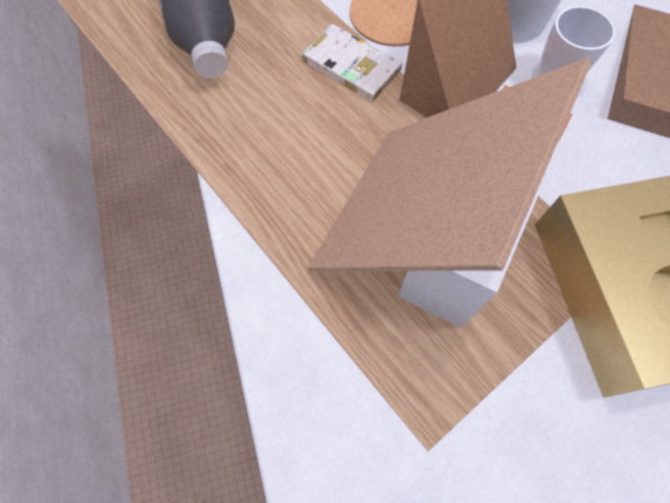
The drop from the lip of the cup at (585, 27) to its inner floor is 5.6cm.
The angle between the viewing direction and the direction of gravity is 23 degrees.
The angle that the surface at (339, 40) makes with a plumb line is 90 degrees.
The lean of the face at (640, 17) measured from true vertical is 80 degrees.
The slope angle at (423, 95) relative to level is 90 degrees.
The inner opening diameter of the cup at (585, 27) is 4.6cm.
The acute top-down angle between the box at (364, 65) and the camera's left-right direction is 37 degrees.
